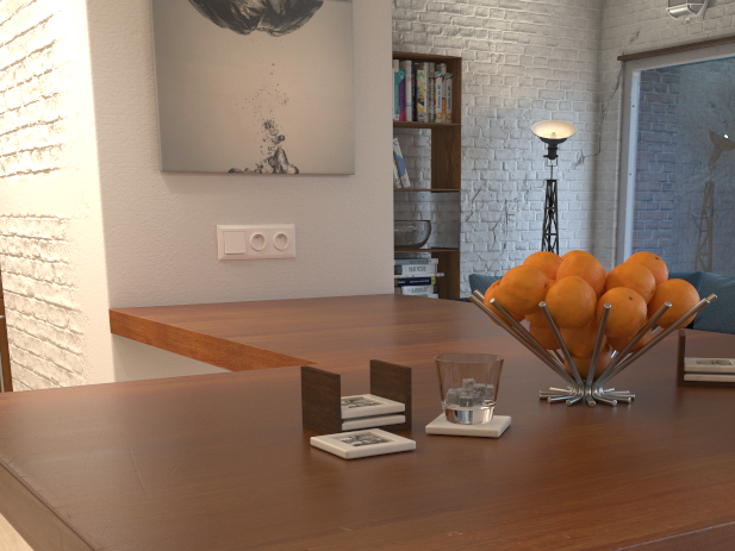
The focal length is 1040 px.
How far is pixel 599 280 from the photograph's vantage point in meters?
1.48

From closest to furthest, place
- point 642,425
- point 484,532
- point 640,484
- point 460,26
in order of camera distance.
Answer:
point 484,532 < point 640,484 < point 642,425 < point 460,26

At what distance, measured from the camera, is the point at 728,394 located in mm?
1594

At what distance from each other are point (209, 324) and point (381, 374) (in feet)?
4.45

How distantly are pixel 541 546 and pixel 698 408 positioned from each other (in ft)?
2.30

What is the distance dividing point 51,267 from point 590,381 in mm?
2601

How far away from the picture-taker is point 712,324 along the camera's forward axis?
6627mm

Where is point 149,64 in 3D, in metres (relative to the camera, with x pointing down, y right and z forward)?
(-0.59, -0.63, 3.21)

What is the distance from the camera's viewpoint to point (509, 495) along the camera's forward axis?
1027 mm

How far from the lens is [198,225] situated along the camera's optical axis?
3299 millimetres

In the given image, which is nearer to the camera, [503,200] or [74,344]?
[74,344]

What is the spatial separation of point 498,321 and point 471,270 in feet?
20.9

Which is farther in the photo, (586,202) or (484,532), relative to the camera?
(586,202)

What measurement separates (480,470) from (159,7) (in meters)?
2.39

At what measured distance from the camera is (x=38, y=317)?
3.95 metres

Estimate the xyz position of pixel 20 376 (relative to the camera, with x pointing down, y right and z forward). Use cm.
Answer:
(42, -142, 432)

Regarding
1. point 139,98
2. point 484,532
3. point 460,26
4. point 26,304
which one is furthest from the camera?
point 460,26

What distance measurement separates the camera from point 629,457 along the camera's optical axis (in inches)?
46.6

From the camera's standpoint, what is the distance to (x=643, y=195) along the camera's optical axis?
814 centimetres

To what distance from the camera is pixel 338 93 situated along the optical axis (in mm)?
3496

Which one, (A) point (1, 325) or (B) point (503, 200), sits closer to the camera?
(A) point (1, 325)

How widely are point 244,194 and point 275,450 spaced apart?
2190 millimetres

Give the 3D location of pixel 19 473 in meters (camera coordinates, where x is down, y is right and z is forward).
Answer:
(0.22, -0.39, 1.15)
